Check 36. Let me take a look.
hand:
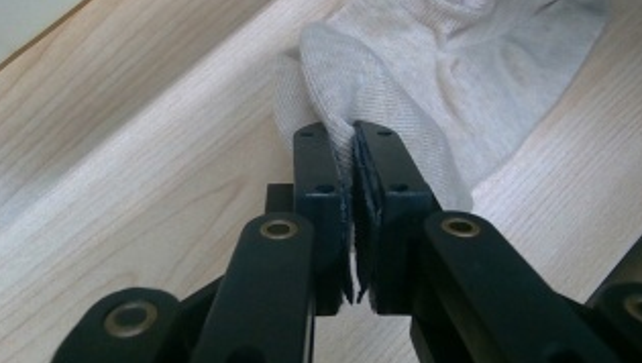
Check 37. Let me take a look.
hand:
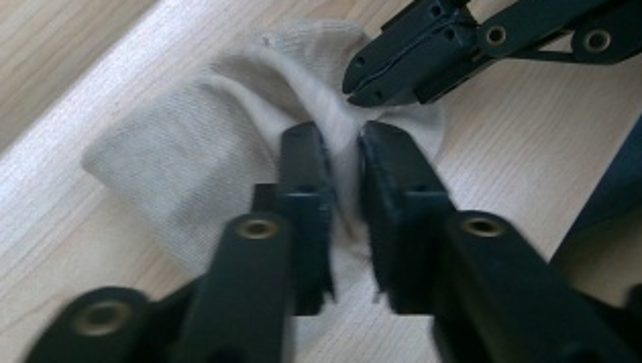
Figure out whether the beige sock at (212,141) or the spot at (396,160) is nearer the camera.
The nearer to the camera, of the spot at (396,160) and the beige sock at (212,141), is the spot at (396,160).
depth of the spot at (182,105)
The spot at (182,105) sits 0.117 m from the camera.
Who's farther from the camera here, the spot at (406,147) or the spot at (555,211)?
Of the spot at (406,147) and the spot at (555,211), the one with the larger depth is the spot at (555,211).
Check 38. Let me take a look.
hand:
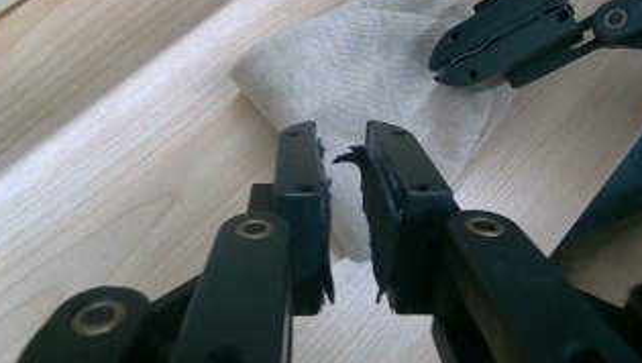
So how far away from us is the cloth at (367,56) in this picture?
Looking through the camera, the cloth at (367,56) is about 0.151 m away.
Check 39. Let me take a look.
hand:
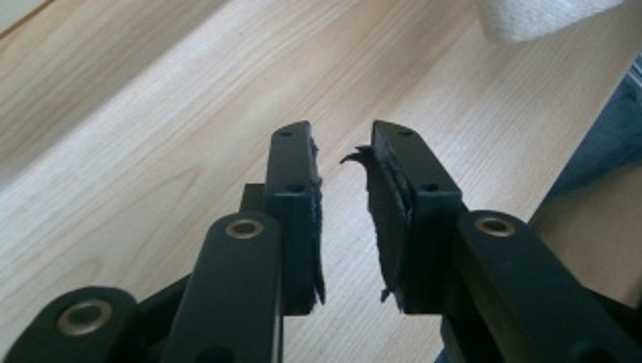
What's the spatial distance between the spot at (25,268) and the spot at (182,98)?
Straight-line distance, the spot at (25,268) to the spot at (182,98): 0.083 m.
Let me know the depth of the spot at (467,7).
The z-distance from the camera to the spot at (467,7) is 0.223 m.
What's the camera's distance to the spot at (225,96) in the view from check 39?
The spot at (225,96) in the view from check 39 has a depth from the camera of 0.181 m.
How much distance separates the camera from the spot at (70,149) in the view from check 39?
The spot at (70,149) in the view from check 39 appears at a camera distance of 0.162 m.
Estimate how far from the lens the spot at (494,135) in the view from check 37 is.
By my estimate, the spot at (494,135) in the view from check 37 is 0.168 m from the camera.
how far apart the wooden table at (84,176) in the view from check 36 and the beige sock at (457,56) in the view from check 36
In the real scene, the wooden table at (84,176) in the view from check 36 and the beige sock at (457,56) in the view from check 36 are separated by 0.145 m, point to point.
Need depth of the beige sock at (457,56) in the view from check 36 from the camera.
The range from the camera to the beige sock at (457,56) in the view from check 36 is 0.172 m.
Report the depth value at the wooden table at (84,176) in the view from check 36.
Seen from the camera, the wooden table at (84,176) in the view from check 36 lies at a depth of 0.152 m.
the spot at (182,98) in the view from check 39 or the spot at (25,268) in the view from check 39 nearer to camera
Between the spot at (182,98) in the view from check 39 and the spot at (25,268) in the view from check 39, the one that comes first in depth is the spot at (25,268) in the view from check 39.
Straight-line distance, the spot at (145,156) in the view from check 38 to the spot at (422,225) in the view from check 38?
The estimated distance from the spot at (422,225) in the view from check 38 to the spot at (145,156) in the view from check 38 is 0.114 m.
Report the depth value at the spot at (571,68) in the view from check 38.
The spot at (571,68) in the view from check 38 appears at a camera distance of 0.209 m.
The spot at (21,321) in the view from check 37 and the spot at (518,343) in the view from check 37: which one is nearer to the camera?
Between the spot at (21,321) in the view from check 37 and the spot at (518,343) in the view from check 37, the lens is nearest to the spot at (518,343) in the view from check 37.
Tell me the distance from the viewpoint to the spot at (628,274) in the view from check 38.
The range from the camera to the spot at (628,274) in the view from check 38 is 0.214 m.
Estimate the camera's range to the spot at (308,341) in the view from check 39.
The spot at (308,341) in the view from check 39 appears at a camera distance of 0.174 m.
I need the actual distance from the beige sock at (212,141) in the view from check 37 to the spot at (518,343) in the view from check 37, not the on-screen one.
The 3D distance between the beige sock at (212,141) in the view from check 37 and the spot at (518,343) in the view from check 37 comes to 0.091 m.
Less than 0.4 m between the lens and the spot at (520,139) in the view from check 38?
yep
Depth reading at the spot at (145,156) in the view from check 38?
Measured from the camera, the spot at (145,156) in the view from check 38 is 0.157 m away.
